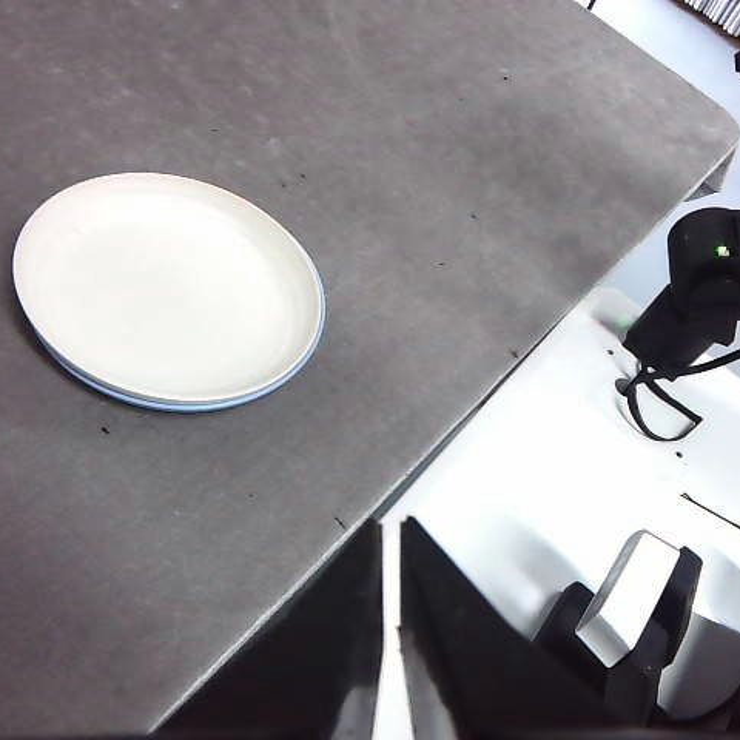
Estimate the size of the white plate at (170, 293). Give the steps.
True size ~ 21.3 cm
Opposite edges: (17, 242), (317, 342)
Size in the image = sqrt((317 - 17)**2 + (342 - 242)**2) = 316 px
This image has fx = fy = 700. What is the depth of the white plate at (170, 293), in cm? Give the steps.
Distance from the camera = focal length * true size / size in the image = 700 * 21.3 / 316 = 47.2 cm
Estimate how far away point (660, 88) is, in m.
0.943
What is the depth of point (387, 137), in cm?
70.2
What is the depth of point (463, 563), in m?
0.465
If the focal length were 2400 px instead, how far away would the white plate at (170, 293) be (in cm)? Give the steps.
Distance from the camera = focal length * true size / size in the image = 2400 * 21.3 / 316 = 161.8 cm
